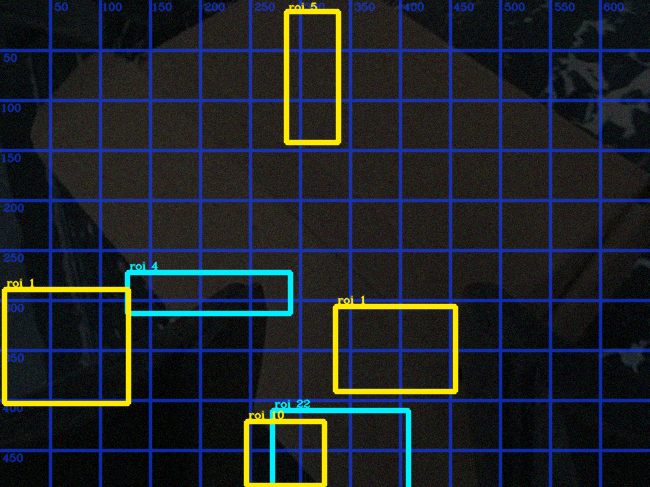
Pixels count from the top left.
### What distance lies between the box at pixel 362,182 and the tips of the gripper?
7.5 centimeters.

